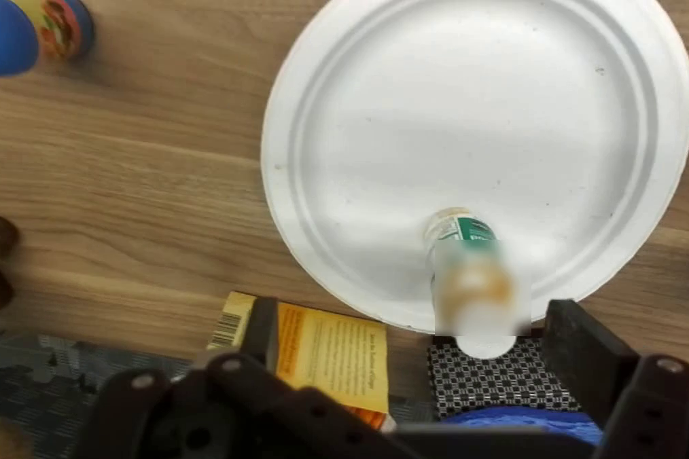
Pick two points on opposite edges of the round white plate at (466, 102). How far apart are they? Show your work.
True size: about 21.7 cm
Edges: (262, 179), (679, 179)
Size in pixels = 679 - 262 = 417 px
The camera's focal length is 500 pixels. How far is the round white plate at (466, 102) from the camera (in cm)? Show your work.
Distance from the camera = focal length * true size / size in pixels = 500 * 21.7 / 417 = 26.0 cm
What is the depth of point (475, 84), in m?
0.260
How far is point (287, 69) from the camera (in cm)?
24.7
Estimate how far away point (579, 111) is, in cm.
26.1
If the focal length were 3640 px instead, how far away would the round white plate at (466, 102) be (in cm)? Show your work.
Distance from the camera = focal length * true size / size in pixels = 3640 * 21.7 / 417 = 189.4 cm
